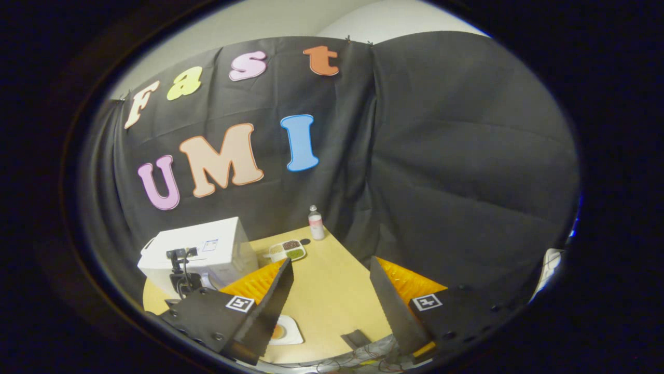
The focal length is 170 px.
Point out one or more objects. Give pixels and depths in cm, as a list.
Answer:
- small bottle [315,223]: 70.6 cm
- wooden table [332,291]: 44.9 cm
- microwave [208,247]: 35.3 cm

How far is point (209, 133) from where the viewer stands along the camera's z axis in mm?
531

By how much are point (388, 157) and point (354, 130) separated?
24.1 cm

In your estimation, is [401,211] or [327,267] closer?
[327,267]

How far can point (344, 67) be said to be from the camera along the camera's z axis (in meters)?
0.702

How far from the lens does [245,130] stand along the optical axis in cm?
60.2

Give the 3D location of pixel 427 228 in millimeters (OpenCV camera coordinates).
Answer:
(435, 197, 655)

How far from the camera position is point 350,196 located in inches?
36.81

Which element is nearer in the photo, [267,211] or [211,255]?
[211,255]

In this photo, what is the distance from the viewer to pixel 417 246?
718mm

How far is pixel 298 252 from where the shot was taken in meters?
0.656

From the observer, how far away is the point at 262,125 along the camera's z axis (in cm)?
62.9

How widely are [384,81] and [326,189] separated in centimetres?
77.6

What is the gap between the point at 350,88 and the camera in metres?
0.748

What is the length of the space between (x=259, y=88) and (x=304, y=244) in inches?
33.62

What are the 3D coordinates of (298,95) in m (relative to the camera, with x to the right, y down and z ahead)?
(-0.164, -0.512, 0.655)

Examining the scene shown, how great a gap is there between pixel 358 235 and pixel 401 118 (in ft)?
2.644

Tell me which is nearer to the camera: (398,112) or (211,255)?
(211,255)
